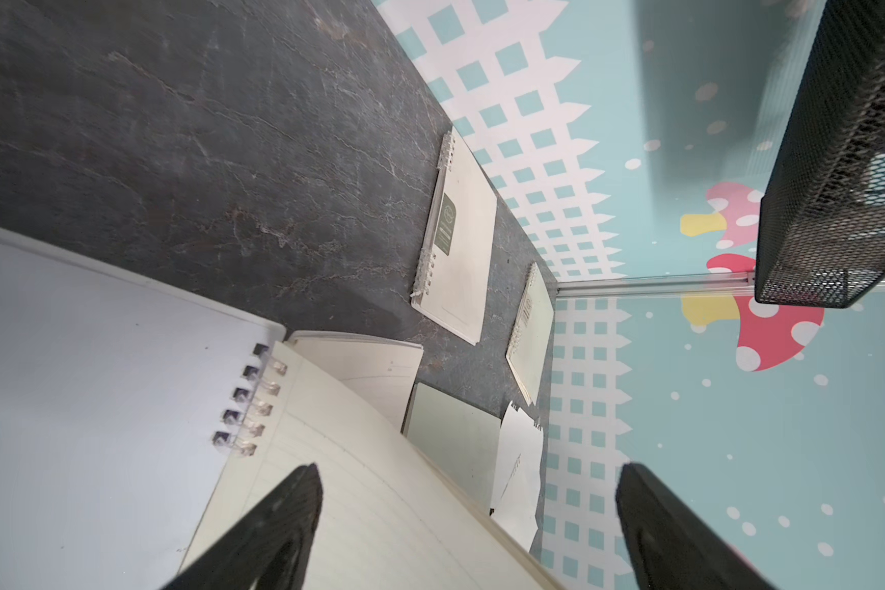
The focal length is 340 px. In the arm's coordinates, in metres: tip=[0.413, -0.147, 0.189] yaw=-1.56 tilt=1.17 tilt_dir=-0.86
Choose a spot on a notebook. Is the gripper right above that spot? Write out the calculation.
Notebook: at (456, 246)
Where the gripper would land: (176, 427)
Offset right in the image ≈ 0.252 m
Offset up in the image ≈ 0.154 m
Image right, in the arm's axes = (cos(yaw), sin(yaw)) = (cos(-1.56), sin(-1.56)) = (0.011, -1.000)
Image up, in the arm's axes = (-sin(yaw), cos(yaw)) = (1.000, 0.011)
Move = offset right * image right + offset up * image up = 0.252 * (0.011, -1.000) + 0.154 * (1.000, 0.011) = (0.157, -0.250) m
Goal = tip + move = (0.413, -0.147) + (0.157, -0.250) = (0.570, -0.397) m
Length of the move = sqrt(0.157^2 + (-0.250)^2) = 0.295 m
Lined up (within 0.02 m)? 0.295 >= 0.02, so no
